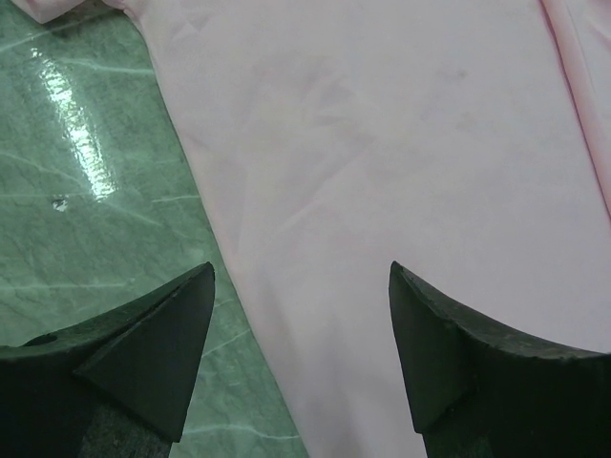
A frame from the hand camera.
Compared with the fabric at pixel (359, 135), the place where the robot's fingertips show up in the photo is lower.
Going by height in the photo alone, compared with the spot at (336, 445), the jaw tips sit higher.
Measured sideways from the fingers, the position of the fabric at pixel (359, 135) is 3.5 cm to the right.
